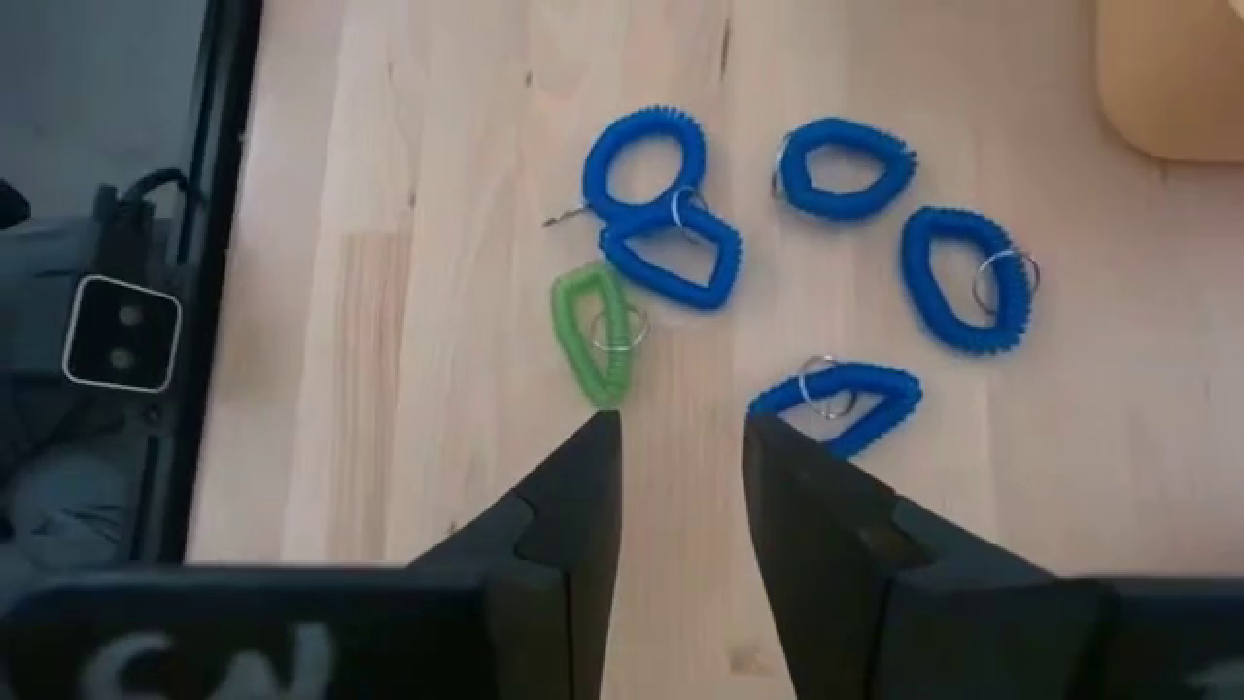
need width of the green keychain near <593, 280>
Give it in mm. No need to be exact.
28

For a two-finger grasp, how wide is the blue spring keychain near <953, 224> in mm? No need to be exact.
49

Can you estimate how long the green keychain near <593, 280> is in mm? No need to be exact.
55

